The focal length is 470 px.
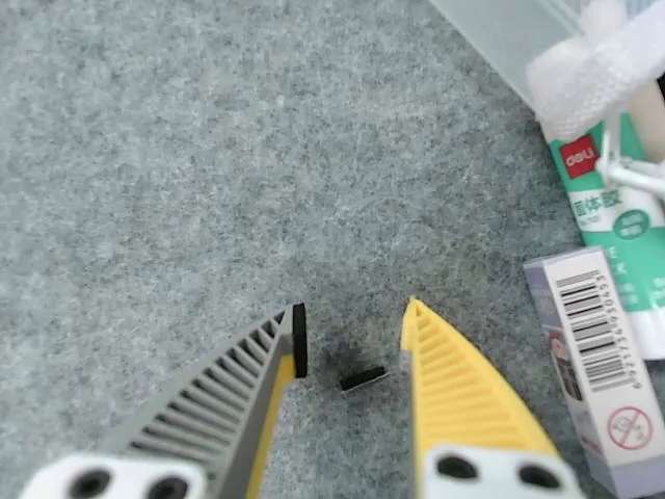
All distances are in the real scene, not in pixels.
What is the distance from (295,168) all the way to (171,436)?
8.2 cm

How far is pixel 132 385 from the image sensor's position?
0.139 meters

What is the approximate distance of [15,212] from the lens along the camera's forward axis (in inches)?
5.71

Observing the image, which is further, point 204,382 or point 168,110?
point 168,110

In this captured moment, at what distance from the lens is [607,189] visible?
0.118m

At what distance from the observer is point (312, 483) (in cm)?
13.3

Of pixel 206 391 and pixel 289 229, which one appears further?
pixel 289 229

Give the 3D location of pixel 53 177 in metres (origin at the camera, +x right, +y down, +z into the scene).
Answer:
(-0.082, -0.020, 0.145)

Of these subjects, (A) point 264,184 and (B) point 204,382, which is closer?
(B) point 204,382

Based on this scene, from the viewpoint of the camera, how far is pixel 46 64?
0.148 meters

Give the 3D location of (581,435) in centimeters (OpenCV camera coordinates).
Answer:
(6.9, 5.1, 12.6)

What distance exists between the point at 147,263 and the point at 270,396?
2.44 inches

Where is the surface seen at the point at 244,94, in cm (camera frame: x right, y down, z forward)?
(-2.3, -4.5, 14.3)

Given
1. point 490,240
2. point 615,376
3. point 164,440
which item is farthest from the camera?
point 490,240

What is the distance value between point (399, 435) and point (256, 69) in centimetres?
11.4

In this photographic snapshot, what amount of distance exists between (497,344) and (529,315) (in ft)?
0.040

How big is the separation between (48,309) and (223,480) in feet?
0.315

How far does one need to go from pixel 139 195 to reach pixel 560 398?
0.134 meters

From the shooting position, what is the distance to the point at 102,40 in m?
0.147

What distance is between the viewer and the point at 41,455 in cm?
13.9

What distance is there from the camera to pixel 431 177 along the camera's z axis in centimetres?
13.7

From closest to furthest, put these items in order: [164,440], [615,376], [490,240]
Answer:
[164,440] < [615,376] < [490,240]

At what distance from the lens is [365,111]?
140 mm
